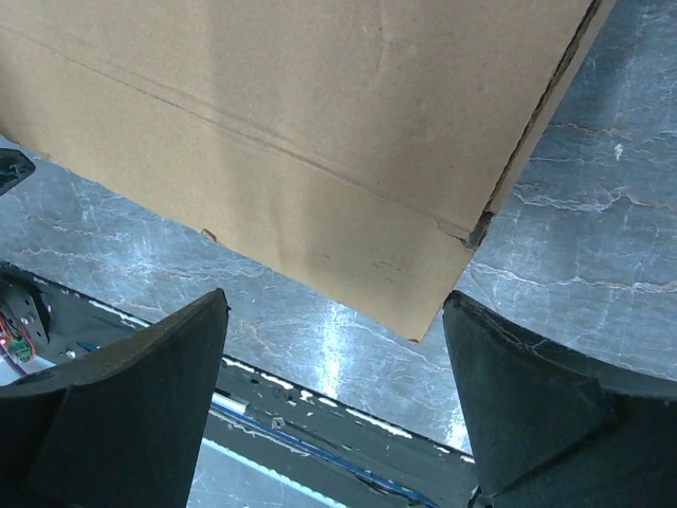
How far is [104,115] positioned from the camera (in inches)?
6.33

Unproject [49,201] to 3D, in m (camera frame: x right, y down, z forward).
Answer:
(-0.224, -0.042, 0.317)

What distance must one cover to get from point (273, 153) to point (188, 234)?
16.3 centimetres

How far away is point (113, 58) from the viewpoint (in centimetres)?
14.3

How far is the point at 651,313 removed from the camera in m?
0.183

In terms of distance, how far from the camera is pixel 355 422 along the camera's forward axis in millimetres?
295

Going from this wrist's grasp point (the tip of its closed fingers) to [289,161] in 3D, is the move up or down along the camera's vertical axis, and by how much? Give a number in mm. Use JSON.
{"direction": "up", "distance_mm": 47}

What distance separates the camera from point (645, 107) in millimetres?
150

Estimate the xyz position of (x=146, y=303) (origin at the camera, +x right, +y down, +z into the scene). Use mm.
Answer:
(-153, 38, 328)

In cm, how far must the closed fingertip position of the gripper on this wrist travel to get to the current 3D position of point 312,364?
14.9

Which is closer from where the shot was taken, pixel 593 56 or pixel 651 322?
pixel 593 56

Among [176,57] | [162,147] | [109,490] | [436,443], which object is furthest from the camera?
[436,443]

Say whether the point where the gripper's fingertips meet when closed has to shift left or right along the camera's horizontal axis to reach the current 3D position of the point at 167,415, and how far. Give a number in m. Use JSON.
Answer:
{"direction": "left", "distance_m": 0.039}

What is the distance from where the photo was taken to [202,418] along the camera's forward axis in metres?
0.123

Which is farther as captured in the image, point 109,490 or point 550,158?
point 550,158

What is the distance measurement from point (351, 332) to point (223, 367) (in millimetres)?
128

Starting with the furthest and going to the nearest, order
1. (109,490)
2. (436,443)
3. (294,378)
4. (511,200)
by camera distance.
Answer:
(294,378)
(436,443)
(511,200)
(109,490)

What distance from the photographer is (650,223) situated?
0.167m

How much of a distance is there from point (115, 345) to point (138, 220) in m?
0.215

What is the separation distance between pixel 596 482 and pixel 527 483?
0.072 feet

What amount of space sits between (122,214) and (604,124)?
11.38 inches

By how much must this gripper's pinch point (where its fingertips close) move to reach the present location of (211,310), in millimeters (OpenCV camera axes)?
(-38, 0, -20)

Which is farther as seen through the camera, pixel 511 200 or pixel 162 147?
pixel 511 200

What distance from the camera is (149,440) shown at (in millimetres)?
88

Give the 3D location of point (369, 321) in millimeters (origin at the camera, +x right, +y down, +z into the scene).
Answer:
(19, 39, 248)

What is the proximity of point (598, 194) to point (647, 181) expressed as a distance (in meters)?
0.017

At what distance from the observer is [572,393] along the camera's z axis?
0.068m
